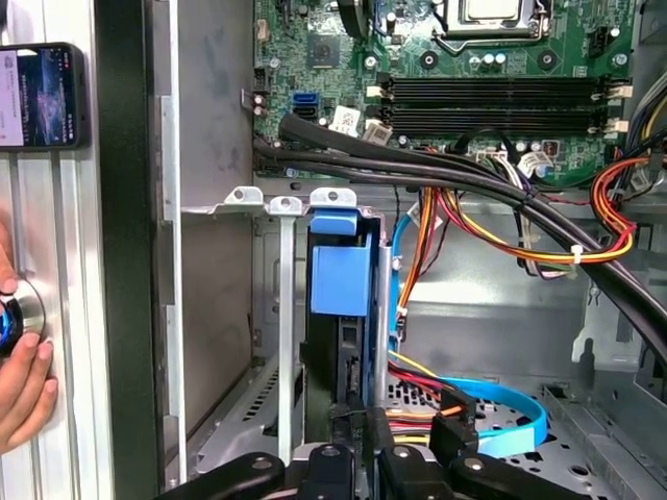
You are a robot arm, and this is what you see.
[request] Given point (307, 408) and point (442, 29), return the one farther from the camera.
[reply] Point (442, 29)
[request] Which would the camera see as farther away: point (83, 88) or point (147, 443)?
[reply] Point (83, 88)
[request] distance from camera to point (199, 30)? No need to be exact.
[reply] 22 cm
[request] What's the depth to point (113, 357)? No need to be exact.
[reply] 15 cm
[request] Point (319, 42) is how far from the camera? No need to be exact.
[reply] 28 cm
